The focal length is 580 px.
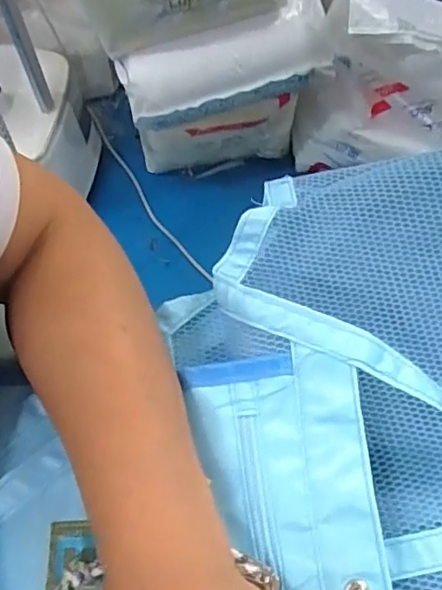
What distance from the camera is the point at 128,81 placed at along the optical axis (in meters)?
0.925

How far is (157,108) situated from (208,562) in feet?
2.720

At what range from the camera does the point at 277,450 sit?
0.958 feet

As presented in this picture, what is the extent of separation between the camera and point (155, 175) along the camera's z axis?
124.8 cm

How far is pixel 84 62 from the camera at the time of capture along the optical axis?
1202mm

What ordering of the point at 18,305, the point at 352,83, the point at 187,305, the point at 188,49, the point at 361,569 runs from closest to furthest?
the point at 361,569
the point at 18,305
the point at 187,305
the point at 188,49
the point at 352,83

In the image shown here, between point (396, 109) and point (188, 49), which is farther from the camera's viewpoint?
point (396, 109)

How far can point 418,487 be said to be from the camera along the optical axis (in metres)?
0.311

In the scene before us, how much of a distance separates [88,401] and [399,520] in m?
0.174

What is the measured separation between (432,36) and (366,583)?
947mm

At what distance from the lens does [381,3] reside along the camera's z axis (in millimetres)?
892

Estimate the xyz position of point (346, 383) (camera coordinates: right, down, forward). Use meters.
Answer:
(0.063, 0.044, 0.288)

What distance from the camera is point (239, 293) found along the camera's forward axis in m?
0.320

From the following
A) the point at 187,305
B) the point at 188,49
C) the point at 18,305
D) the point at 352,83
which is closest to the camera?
the point at 18,305

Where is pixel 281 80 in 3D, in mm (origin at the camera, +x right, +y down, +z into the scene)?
(105, -370, 1000)

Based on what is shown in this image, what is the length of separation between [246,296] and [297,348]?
40 mm

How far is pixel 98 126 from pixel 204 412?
1.035 metres

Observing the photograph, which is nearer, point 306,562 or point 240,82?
point 306,562

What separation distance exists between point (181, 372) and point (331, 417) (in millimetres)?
84

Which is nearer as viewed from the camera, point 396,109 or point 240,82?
point 240,82

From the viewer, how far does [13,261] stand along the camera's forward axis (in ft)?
1.003

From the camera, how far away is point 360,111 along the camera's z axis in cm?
113.3

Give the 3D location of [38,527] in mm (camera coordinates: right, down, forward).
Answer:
(-97, 123, 309)
